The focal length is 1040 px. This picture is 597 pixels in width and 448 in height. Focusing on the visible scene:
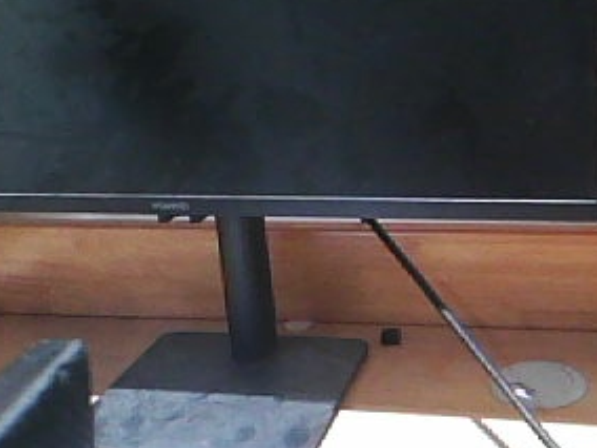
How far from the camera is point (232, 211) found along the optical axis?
26.54 inches

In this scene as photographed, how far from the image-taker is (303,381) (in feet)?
2.532

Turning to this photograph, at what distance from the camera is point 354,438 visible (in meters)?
0.703

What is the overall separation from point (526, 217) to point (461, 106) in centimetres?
7.8

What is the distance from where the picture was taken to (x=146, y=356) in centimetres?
84.4

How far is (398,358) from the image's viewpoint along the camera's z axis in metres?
0.804

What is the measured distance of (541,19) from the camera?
1.882 feet

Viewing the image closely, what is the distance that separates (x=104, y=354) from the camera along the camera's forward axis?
0.873m

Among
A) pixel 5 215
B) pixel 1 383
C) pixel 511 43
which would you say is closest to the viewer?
pixel 1 383

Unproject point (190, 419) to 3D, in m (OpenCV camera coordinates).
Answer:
(-0.072, 0.133, 0.737)

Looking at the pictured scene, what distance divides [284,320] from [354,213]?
0.844 ft

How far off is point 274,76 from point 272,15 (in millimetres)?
37

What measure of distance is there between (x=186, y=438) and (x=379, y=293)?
0.215 m

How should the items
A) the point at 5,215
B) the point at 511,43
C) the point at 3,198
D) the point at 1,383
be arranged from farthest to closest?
the point at 5,215 → the point at 3,198 → the point at 511,43 → the point at 1,383

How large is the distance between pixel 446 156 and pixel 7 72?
291 millimetres

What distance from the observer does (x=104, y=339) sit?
0.900m

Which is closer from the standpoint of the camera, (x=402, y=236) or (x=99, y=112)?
(x=99, y=112)

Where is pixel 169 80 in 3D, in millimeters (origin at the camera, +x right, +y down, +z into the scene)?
(-80, -89, 659)

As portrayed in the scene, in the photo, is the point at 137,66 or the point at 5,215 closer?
the point at 137,66

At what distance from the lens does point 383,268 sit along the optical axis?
0.848 m

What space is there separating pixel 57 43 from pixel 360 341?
323 mm

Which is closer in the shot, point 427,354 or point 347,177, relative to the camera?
point 347,177

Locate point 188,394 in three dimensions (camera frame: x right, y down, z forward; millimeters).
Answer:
(-77, 122, 774)
